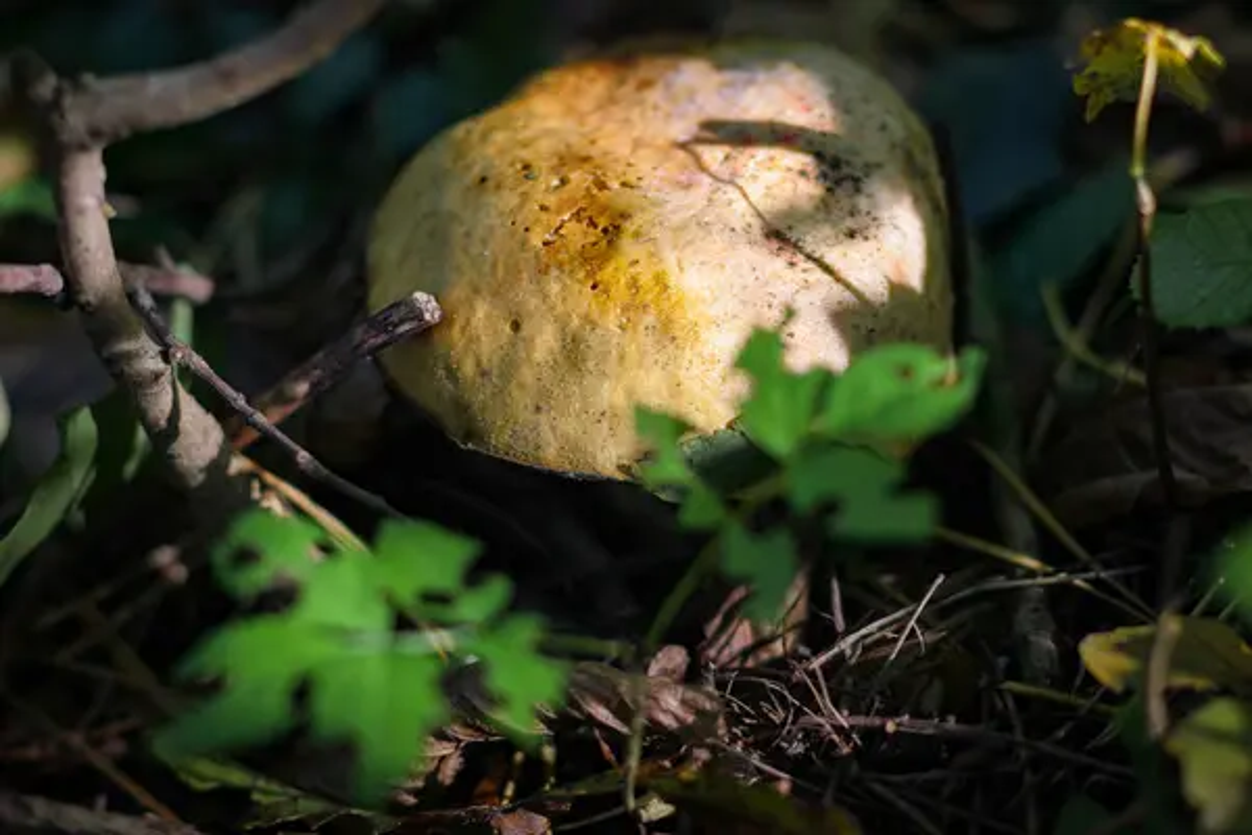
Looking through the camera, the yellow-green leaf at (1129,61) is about 15.1 inches away.
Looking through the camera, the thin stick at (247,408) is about 14.9 inches away.
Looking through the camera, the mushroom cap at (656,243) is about 14.9 inches away.
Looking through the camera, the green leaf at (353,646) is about 12.3 inches away.
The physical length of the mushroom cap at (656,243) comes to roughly 4.6 inches.
